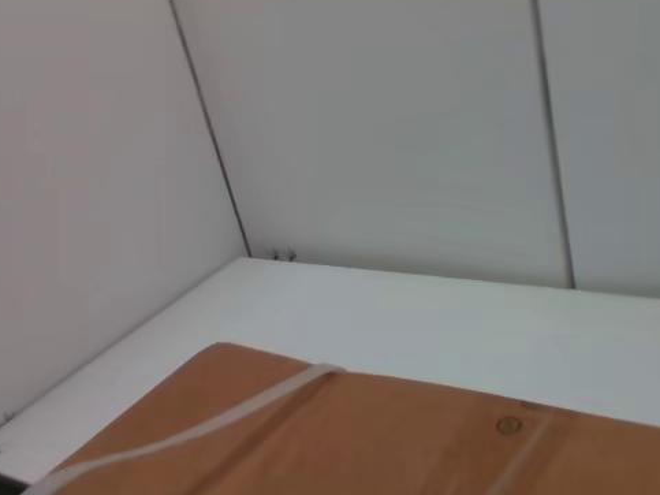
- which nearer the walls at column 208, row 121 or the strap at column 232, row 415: strap
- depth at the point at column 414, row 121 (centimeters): 70.6
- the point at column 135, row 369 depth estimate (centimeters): 76.6
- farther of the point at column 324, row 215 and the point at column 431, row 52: point at column 324, row 215
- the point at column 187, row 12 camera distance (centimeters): 81.3
